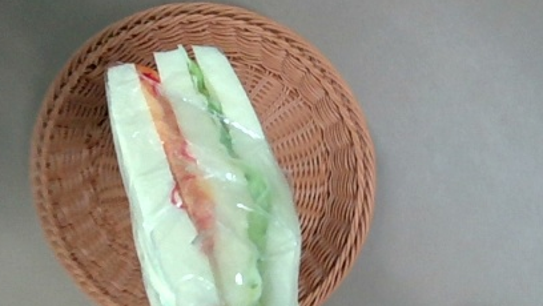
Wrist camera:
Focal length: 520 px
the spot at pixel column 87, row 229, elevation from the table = 30 mm
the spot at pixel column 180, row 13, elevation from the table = 49 mm
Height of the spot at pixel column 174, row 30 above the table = 43 mm
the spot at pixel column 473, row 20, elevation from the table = 0 mm
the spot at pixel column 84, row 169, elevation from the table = 20 mm
